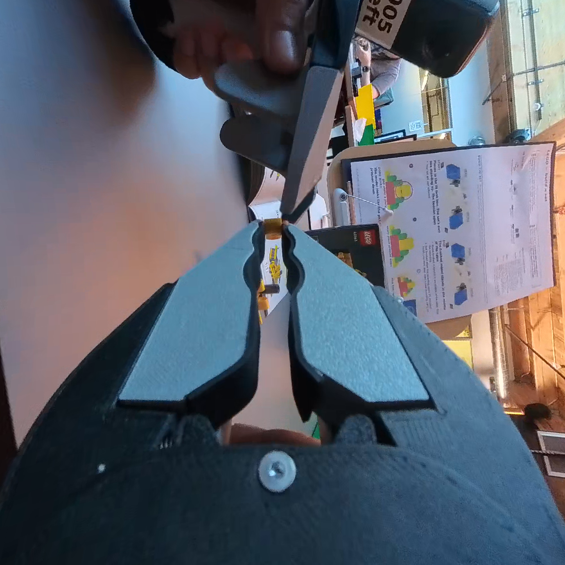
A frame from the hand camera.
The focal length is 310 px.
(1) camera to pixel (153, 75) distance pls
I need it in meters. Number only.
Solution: 0.190
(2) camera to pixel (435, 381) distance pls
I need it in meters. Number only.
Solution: 0.071
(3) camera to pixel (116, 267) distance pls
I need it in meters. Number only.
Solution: 0.161
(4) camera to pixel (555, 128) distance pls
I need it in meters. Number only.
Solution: 3.804
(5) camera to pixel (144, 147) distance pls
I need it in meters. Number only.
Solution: 0.182
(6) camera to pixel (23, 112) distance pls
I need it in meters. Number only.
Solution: 0.118
